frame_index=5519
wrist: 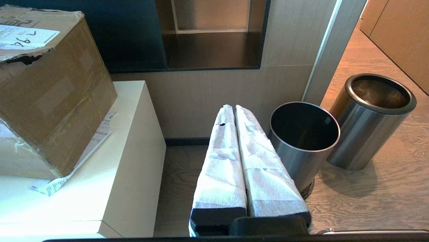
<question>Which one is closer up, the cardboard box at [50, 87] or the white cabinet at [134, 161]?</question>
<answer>the cardboard box</answer>
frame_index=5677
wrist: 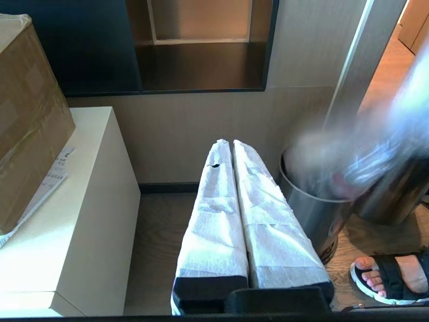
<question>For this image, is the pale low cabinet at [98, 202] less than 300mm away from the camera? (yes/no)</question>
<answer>no</answer>
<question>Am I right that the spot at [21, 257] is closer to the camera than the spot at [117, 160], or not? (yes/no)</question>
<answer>yes</answer>
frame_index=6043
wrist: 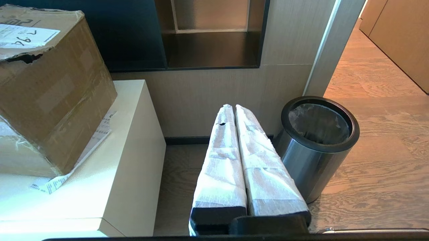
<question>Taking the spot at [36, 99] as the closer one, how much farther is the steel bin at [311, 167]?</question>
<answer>293mm</answer>
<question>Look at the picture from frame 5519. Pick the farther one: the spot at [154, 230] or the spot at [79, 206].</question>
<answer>the spot at [154, 230]</answer>
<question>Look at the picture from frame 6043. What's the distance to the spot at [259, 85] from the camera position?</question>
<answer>723mm</answer>
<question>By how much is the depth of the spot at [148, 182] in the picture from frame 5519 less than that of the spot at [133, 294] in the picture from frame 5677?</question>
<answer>158mm</answer>
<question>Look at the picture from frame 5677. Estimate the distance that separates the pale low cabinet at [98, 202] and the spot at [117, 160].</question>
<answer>139mm</answer>
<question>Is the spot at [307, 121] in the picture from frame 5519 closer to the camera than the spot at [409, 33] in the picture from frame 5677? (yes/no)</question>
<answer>yes</answer>
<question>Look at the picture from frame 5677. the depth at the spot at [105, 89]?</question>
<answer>652mm</answer>
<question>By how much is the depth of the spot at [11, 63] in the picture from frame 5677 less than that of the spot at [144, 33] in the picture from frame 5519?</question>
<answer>233mm</answer>
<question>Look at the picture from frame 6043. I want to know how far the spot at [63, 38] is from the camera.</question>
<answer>333mm</answer>
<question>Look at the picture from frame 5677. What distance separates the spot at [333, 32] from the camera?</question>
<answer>587mm</answer>
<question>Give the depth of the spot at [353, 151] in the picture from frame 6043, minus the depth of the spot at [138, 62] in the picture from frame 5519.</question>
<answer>277mm</answer>
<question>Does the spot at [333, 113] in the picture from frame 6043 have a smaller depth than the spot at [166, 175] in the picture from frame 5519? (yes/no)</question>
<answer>yes</answer>
